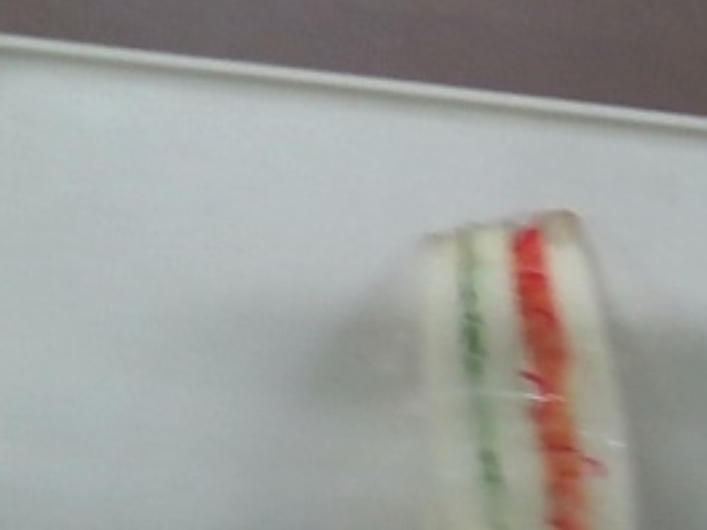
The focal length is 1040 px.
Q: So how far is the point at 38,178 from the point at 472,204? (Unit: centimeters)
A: Approximately 13.2 centimeters.
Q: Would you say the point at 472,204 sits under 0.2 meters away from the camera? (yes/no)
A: no
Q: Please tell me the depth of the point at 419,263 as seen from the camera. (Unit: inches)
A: 12.8 inches.
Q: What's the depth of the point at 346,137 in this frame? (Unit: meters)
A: Its depth is about 0.322 meters.
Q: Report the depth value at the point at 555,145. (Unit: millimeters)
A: About 318 millimeters.
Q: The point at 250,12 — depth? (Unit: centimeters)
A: Roughly 32.1 centimeters from the viewpoint.
